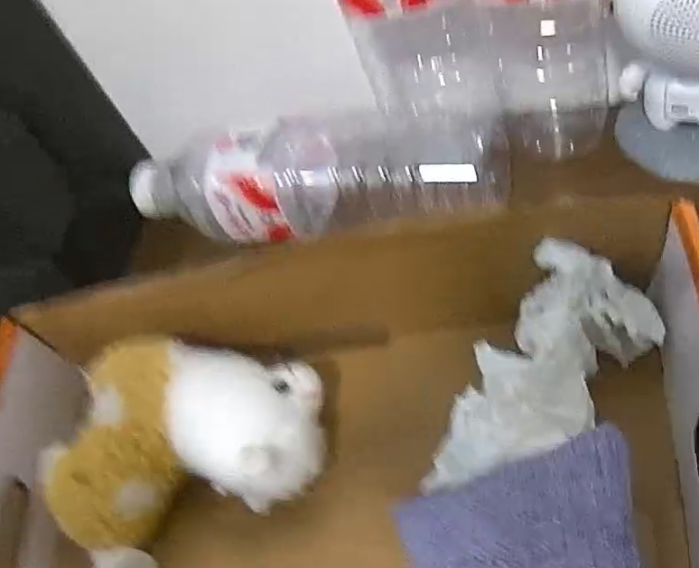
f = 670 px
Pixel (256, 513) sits 0.292 m from the camera.
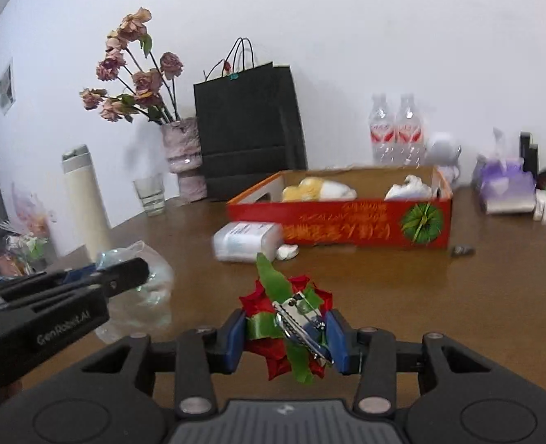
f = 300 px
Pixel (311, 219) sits 0.428 m from the camera.
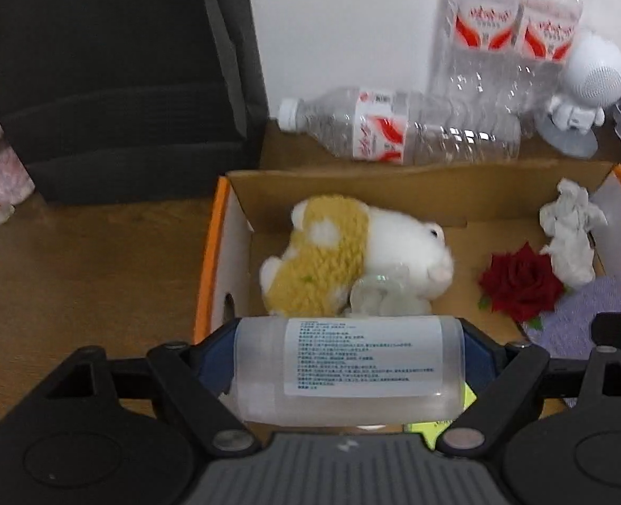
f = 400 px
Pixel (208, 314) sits 0.225 m from the camera.
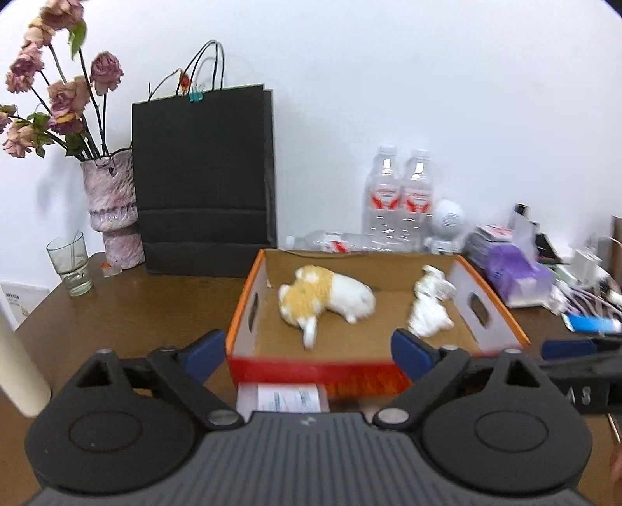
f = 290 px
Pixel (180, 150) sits 0.426 m from the camera.
